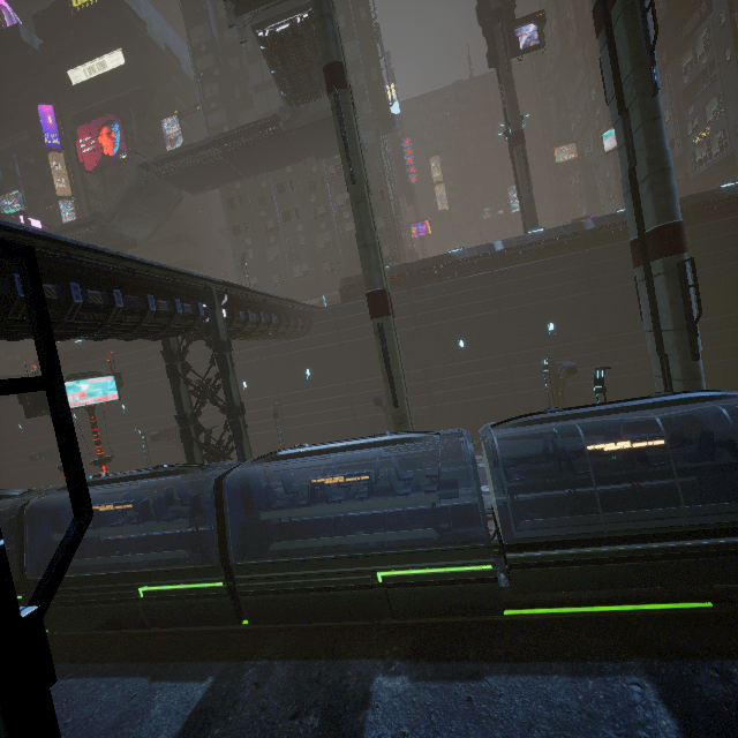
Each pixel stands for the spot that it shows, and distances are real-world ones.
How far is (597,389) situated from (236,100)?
151 ft

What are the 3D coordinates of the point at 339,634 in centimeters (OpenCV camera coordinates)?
(-97, 873, 1212)

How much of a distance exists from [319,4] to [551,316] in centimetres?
2137

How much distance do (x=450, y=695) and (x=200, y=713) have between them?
6893 millimetres

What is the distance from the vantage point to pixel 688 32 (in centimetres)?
3597

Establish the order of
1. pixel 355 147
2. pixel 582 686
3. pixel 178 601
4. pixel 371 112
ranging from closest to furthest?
pixel 582 686
pixel 178 601
pixel 355 147
pixel 371 112

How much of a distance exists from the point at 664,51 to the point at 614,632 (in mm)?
56407

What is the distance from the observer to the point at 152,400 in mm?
32688

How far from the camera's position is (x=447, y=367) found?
1072 inches

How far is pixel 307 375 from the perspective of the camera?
97.2 feet

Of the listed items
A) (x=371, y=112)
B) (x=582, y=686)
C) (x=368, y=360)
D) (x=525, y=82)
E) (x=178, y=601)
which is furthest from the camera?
(x=525, y=82)

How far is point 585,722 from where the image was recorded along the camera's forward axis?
812 cm

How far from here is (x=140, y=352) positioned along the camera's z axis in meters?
32.4

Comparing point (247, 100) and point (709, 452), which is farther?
point (247, 100)

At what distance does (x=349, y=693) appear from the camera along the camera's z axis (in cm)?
992

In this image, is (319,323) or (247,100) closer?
(319,323)

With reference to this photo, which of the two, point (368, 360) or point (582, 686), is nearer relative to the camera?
point (582, 686)

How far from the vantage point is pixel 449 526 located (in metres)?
11.9

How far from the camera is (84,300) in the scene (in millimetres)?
10438

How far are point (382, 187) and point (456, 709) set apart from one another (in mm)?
39946

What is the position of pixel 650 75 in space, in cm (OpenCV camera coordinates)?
(933, -971, 1221)

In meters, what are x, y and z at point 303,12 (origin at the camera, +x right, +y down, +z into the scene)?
(-4.03, -22.08, 22.83)

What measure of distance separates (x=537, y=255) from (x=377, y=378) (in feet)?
47.4
